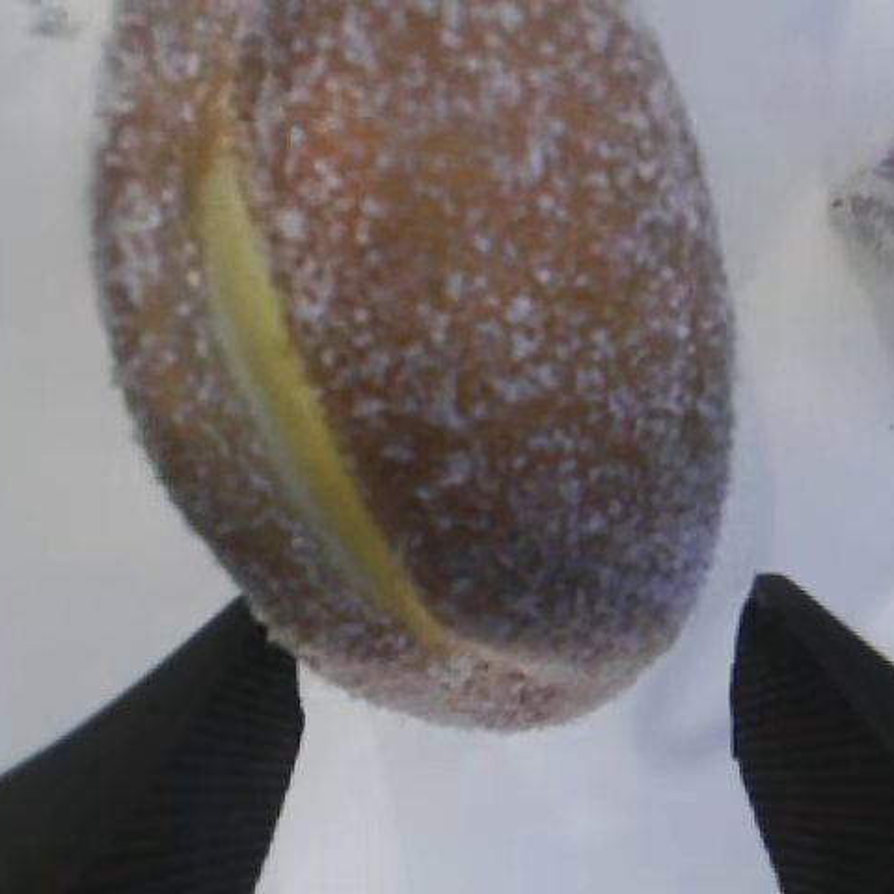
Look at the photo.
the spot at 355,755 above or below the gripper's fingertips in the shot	below
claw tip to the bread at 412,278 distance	0.059m
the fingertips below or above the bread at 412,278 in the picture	below
